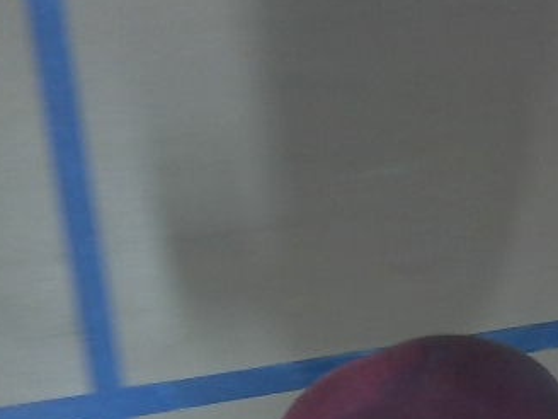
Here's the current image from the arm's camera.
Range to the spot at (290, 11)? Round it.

25 centimeters

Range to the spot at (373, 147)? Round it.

26 centimeters

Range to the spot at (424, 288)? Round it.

26 centimeters

